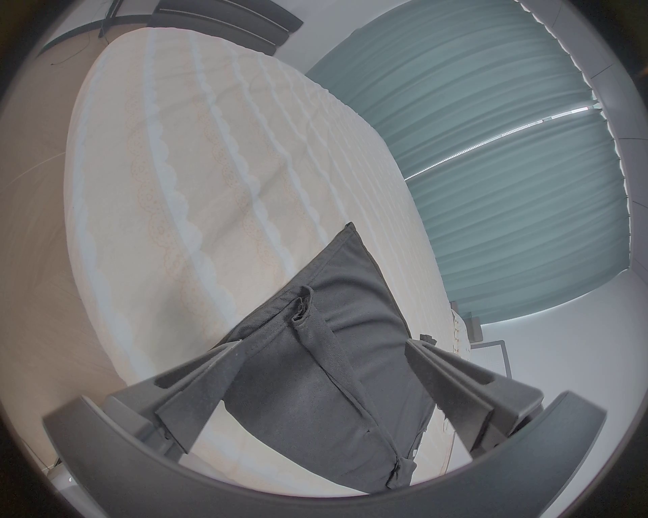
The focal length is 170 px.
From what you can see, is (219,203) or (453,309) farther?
(453,309)

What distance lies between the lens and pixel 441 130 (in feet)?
3.515

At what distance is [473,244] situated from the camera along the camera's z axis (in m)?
1.272

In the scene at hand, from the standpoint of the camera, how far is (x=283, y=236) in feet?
0.607

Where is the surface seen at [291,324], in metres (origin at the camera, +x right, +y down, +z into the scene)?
(-0.029, 0.061, 0.155)

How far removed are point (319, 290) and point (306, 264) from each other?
0.108 feet

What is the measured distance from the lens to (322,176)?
27.4cm

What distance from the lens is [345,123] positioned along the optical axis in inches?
19.29

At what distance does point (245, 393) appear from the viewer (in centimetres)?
10.5

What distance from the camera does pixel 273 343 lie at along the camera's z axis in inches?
5.38

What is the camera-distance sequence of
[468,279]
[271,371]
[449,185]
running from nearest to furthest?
[271,371]
[449,185]
[468,279]

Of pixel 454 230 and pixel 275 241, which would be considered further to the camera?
pixel 454 230

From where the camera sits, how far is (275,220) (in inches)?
7.17

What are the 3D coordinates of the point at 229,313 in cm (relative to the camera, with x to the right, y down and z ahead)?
(-7.3, 4.3, 12.4)

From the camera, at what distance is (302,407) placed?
5.22 inches

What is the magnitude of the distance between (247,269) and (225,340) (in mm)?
61

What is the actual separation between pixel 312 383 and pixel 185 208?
0.193m

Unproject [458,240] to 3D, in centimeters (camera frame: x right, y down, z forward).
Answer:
(122.8, -16.6, 133.8)

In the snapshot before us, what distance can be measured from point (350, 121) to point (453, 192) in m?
1.216

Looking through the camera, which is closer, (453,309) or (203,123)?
(203,123)

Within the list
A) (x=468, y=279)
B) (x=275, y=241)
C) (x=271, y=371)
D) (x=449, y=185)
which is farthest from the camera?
(x=468, y=279)

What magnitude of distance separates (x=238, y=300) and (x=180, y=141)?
15.7cm

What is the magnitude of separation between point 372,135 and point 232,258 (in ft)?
3.205
